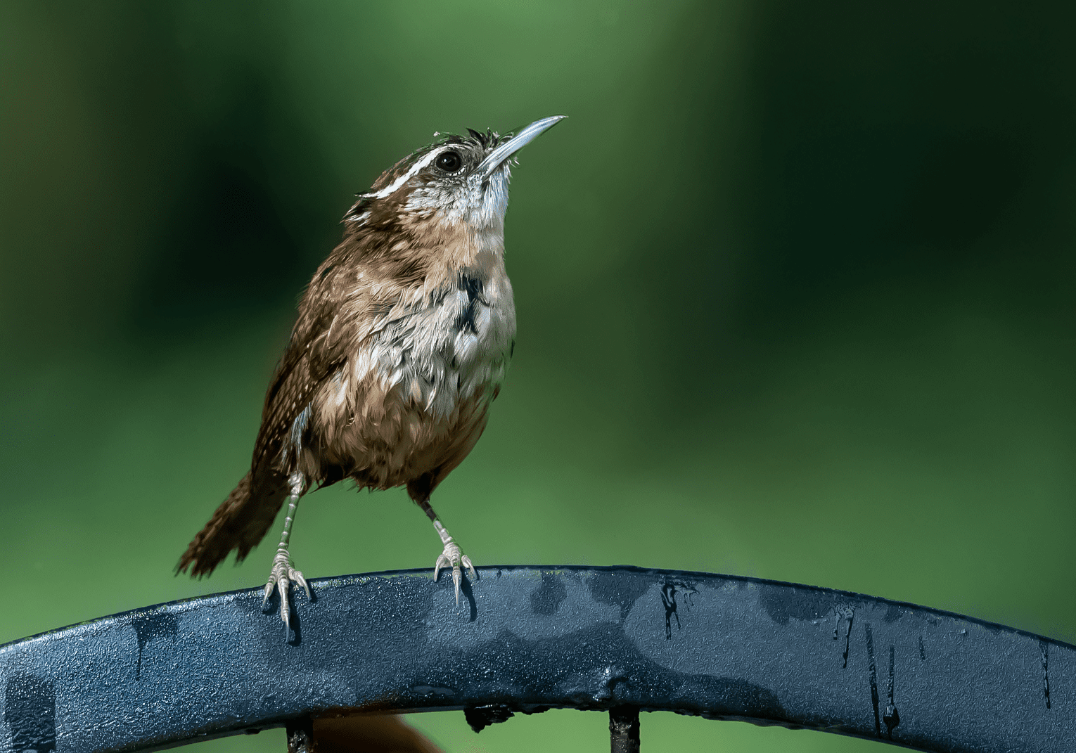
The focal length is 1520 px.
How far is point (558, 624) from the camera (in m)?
0.23
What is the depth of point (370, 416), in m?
0.31
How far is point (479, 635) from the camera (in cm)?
22.7
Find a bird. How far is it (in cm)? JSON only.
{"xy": [387, 352], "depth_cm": 30.4}
